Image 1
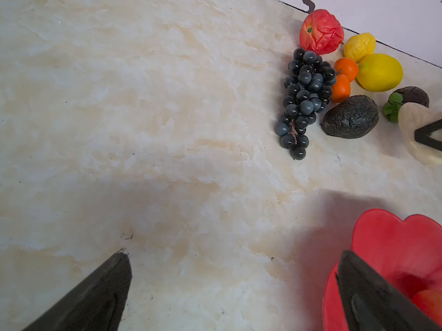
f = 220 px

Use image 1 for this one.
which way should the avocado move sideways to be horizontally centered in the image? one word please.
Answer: left
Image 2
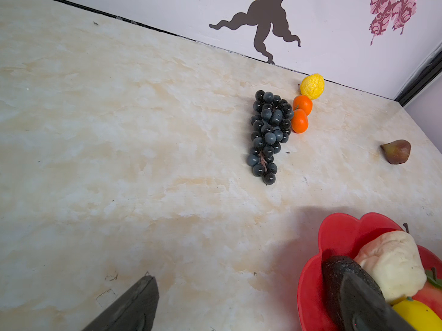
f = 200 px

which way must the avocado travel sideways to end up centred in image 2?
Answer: left
